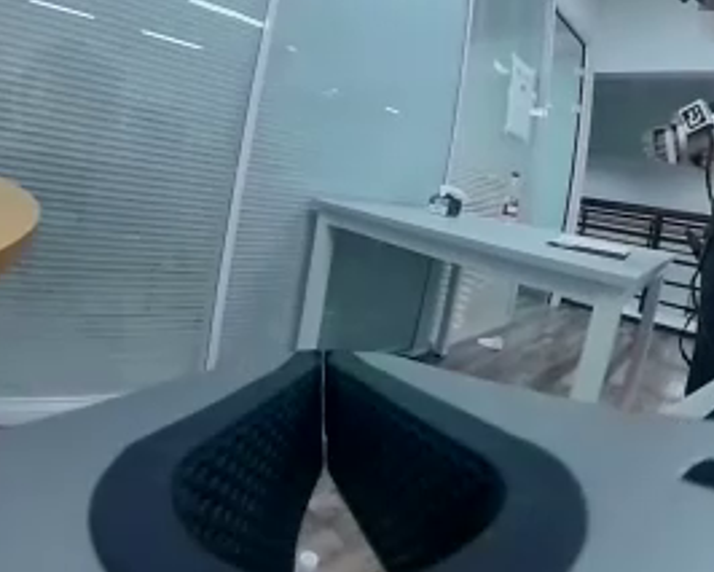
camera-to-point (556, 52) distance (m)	2.54
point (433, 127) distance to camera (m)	1.73
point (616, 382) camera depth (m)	2.36
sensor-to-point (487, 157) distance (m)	2.12
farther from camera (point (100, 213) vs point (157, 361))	point (157, 361)
